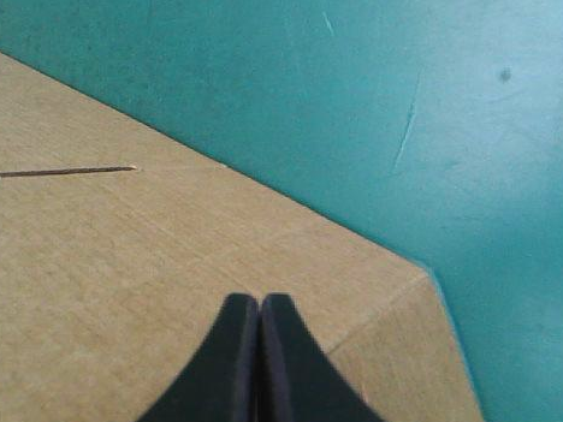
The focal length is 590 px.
Prompt: How far does the camera sit from the point at (187, 134)?
Response: About 296 mm from the camera.

Prompt: camera to the point at (407, 251) distance pls
Response: The depth is 249 mm.

Prompt: In terms of depth, which comes first from the camera: the point at (132, 100) or the point at (202, 357)?
Response: That's the point at (202, 357).

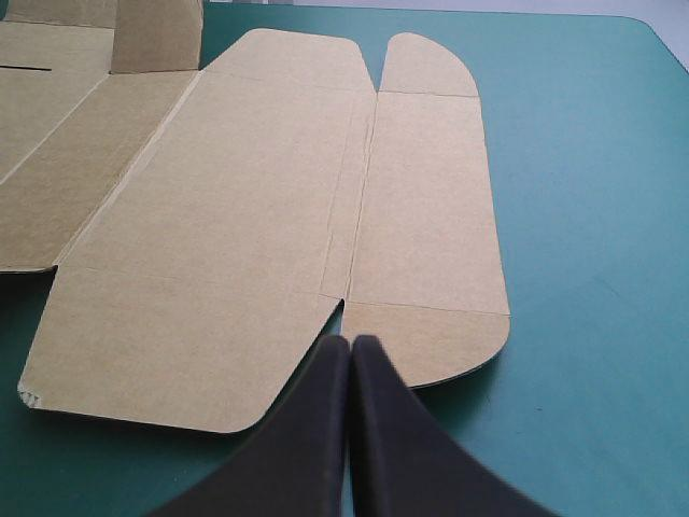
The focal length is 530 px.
Prompt: How far does the camera sit from the point at (228, 288)?
Response: About 308 mm from the camera.

Prompt: camera to the point at (556, 15) distance pls
Response: The depth is 676 mm.

Prompt: In terms of depth, which comes first from the camera: the point at (314, 256) or the point at (641, 75)?
Response: That's the point at (314, 256).

